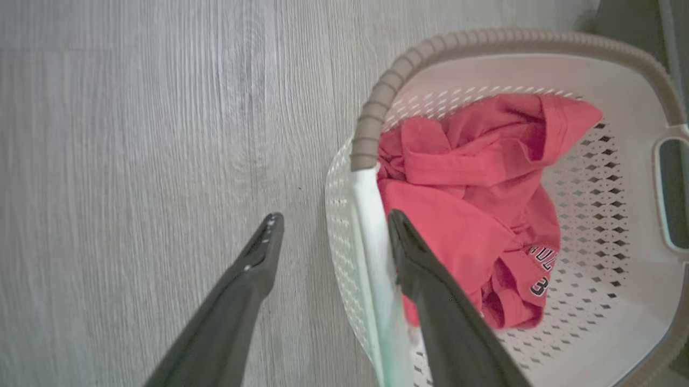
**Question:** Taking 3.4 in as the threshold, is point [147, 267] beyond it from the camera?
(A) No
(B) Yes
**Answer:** (B)

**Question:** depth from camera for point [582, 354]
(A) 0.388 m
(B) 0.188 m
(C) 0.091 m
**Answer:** (B)

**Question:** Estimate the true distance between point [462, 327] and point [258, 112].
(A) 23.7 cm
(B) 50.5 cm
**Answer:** (A)

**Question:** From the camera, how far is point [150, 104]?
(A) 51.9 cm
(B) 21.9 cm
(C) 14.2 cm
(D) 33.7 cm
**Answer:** (B)

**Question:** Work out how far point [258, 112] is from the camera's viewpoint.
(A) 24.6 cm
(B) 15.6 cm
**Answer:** (A)

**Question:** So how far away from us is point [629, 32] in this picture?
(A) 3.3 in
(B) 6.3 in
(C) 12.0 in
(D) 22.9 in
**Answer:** (C)

